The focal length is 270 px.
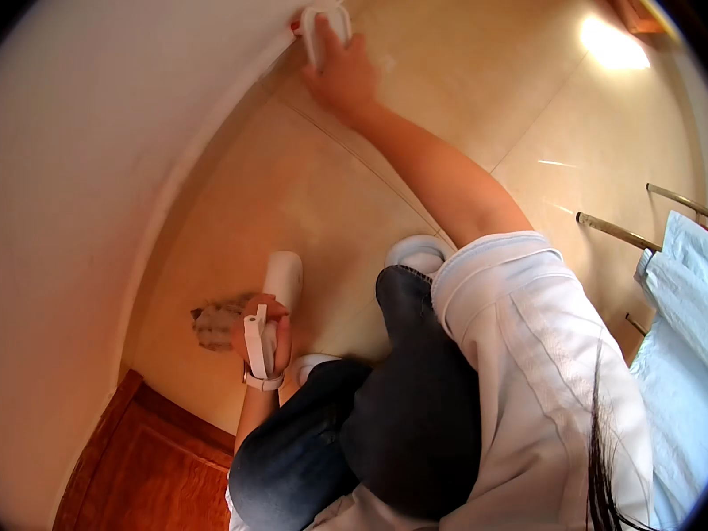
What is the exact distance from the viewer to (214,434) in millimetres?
592

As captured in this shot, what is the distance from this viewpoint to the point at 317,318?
509 millimetres

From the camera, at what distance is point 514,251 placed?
0.15m

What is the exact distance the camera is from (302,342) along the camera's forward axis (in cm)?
51.8

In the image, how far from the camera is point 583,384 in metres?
0.09

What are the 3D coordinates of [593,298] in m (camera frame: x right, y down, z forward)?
(0.661, 0.073, 0.522)

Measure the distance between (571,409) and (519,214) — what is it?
167 millimetres

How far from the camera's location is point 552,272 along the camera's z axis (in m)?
0.15

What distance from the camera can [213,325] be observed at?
438mm

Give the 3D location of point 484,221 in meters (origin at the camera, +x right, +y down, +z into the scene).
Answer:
(0.112, -0.039, 0.211)

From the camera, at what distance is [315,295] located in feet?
1.63

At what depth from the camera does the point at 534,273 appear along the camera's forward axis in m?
0.15

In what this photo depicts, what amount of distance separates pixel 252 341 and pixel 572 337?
10.24 inches

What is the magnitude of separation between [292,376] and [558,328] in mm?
513

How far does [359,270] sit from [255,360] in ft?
0.91

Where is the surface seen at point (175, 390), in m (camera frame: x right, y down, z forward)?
(-0.481, 0.332, 0.557)
